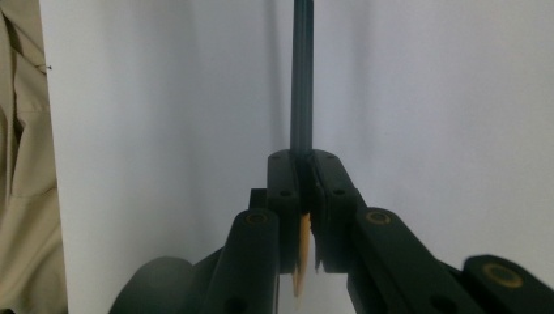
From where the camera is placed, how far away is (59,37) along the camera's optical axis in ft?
0.50

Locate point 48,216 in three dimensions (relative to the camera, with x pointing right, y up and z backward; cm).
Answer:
(-19.6, -5.1, -24.2)

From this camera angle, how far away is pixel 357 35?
14.4 cm

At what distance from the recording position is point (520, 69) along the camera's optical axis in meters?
0.14

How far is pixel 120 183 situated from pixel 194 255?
0.06 metres

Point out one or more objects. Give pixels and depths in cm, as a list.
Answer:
- beige sleeve [26,164]: 22.9 cm
- shaft [301,79]: 9.5 cm

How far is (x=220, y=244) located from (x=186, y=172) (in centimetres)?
4.3

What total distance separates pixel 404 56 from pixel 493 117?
5.5cm

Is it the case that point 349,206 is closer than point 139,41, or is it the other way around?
point 349,206

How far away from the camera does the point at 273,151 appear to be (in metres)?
0.15

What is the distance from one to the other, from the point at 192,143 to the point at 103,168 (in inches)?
2.06

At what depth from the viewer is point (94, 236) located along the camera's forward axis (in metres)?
0.16

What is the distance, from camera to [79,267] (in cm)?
16.0

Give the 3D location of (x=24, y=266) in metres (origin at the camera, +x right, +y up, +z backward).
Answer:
(-0.212, -0.091, -0.238)

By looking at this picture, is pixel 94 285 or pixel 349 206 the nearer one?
pixel 349 206

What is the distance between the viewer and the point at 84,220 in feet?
0.52

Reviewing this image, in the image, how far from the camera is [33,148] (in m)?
0.23
